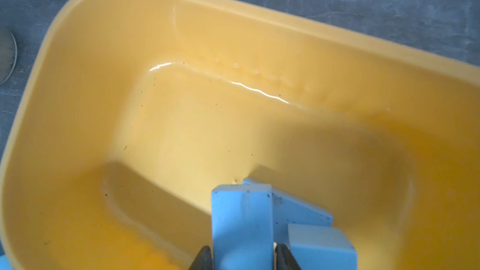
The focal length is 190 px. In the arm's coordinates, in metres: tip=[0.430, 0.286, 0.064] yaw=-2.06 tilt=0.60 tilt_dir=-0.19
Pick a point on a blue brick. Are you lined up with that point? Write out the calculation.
Blue brick: at (242, 217)
Spot straight below the gripper: (244, 254)
Error right in the image: about 0.001 m
Error up in the image: about 0.019 m
Image right, in the arm's axes = (cos(yaw), sin(yaw)) = (cos(-2.06), sin(-2.06)) = (-0.470, -0.883)
Image up, in the arm's axes = (-sin(yaw), cos(yaw)) = (0.883, -0.470)
Move = error right * image right + error up * image up = 0.001 * (-0.470, -0.883) + 0.019 * (0.883, -0.470) = (0.016, -0.010) m
Target = tip + move = (0.430, 0.286) + (0.016, -0.010) = (0.446, 0.276) m
Distance to move = sqrt(0.016^2 + (-0.010)^2) = 0.019 m
Lined up (within 0.02 m)? 0.019 < 0.02, so yes
